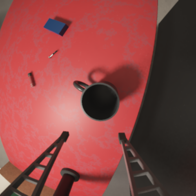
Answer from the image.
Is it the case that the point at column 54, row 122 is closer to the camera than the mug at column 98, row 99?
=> no
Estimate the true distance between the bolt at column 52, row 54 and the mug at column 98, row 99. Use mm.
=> 190 mm or so.
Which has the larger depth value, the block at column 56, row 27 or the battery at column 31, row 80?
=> The battery.
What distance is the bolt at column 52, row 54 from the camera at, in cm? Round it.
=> I'd estimate 27 cm.
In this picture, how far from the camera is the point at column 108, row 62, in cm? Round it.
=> Estimated at 25 cm.
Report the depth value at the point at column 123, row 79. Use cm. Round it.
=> It's about 26 cm away.
